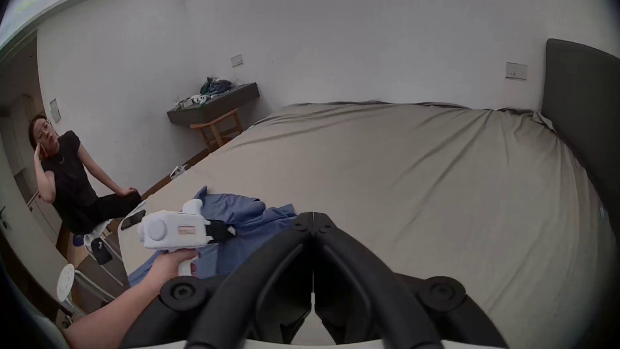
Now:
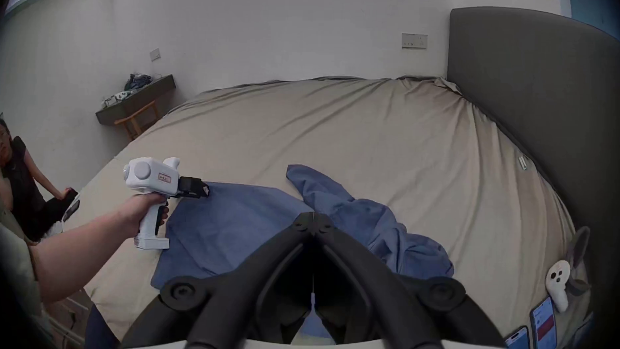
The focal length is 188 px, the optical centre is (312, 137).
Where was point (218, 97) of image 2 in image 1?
[313, 114]
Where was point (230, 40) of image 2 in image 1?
[327, 53]
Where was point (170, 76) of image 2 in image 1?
[254, 85]
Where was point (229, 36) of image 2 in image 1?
[326, 49]
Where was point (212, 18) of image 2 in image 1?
[306, 27]
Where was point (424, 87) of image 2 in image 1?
[526, 123]
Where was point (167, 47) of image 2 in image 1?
[251, 54]
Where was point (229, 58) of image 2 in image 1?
[325, 72]
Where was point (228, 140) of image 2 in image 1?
[351, 175]
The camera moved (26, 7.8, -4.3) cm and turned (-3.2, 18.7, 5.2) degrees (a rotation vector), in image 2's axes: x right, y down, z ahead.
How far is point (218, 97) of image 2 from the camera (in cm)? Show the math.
Match in image 1: (313, 114)
Lens distortion: too large to triangulate
Estimated depth ≈ 118.2 cm
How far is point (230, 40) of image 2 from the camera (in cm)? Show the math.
Match in image 1: (327, 53)
Lens distortion: too large to triangulate
Estimated depth ≈ 117.3 cm
